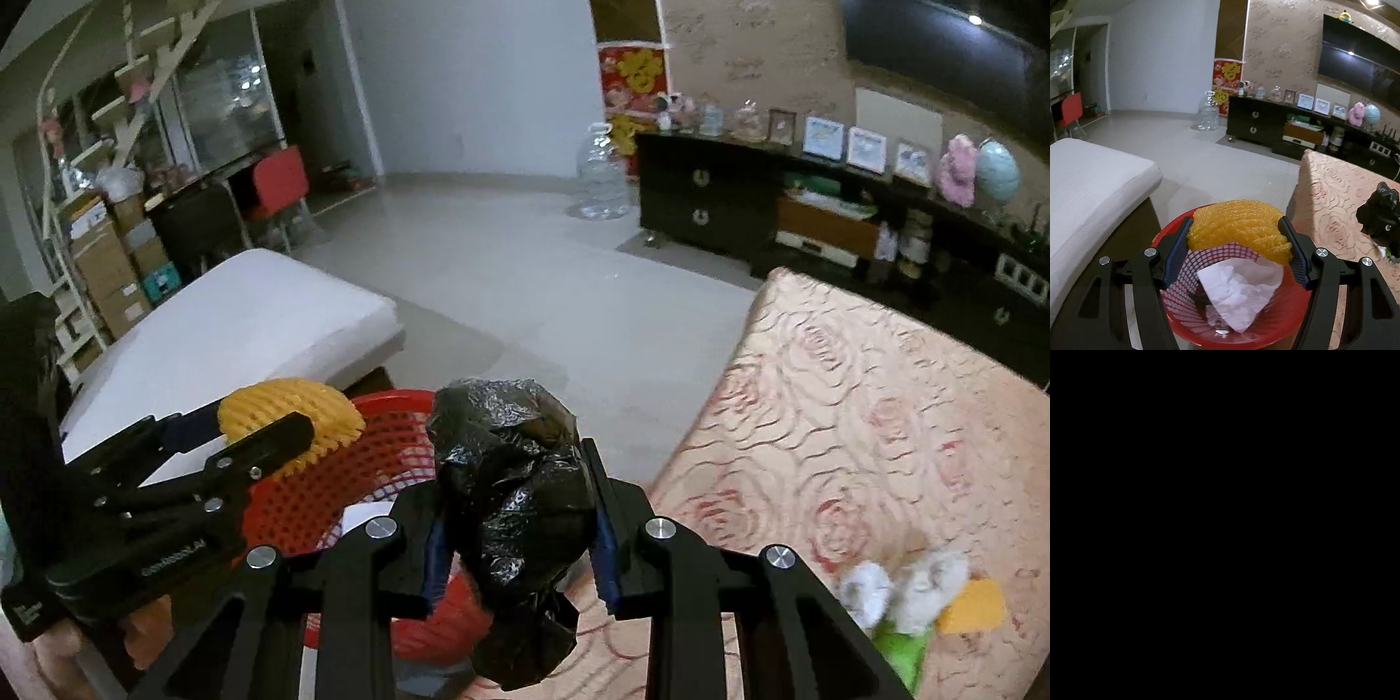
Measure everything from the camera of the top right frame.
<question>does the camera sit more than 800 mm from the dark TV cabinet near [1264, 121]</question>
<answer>yes</answer>
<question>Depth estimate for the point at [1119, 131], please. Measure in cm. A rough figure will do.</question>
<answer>182 cm</answer>
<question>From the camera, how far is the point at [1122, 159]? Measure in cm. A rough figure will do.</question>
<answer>41 cm</answer>
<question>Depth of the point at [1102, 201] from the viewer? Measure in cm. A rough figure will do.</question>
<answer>28 cm</answer>
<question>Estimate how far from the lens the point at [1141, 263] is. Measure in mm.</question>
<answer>65 mm</answer>
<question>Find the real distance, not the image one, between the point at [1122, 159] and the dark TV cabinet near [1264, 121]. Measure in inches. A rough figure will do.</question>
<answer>46 in</answer>
